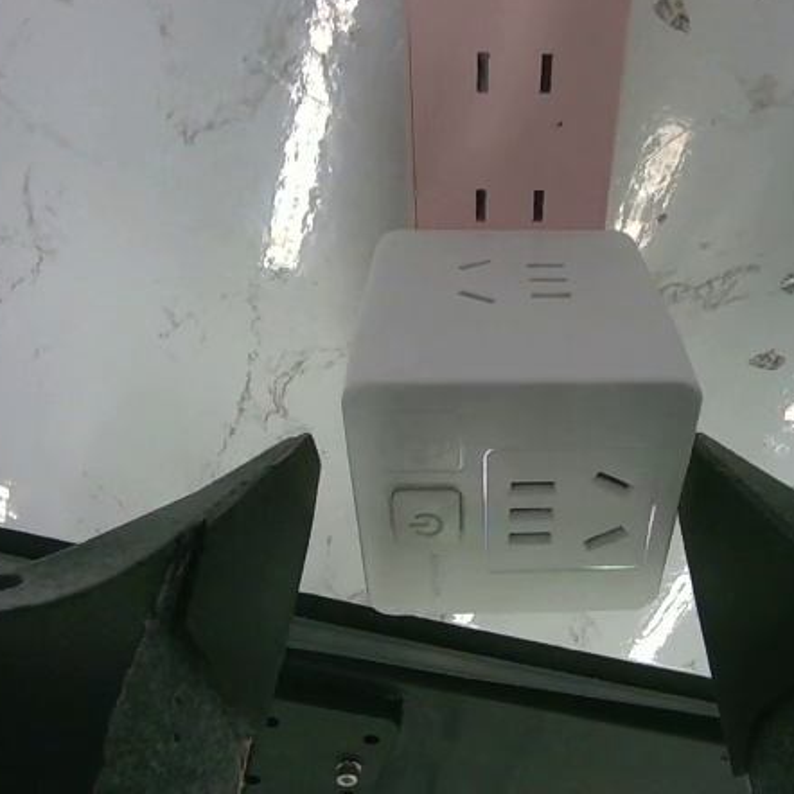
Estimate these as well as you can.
If the gripper ignored the item closer to the image's top edge, which of the white cube adapter @ (518, 417) or the pink power strip @ (518, 78) would it pick?
(1) the white cube adapter (2) the pink power strip
Answer: 1
Hit the white cube adapter @ (518, 417) sideways toward the farthest side edge of the frame. Which way is that, right or left?
(1) left (2) right
Answer: 1
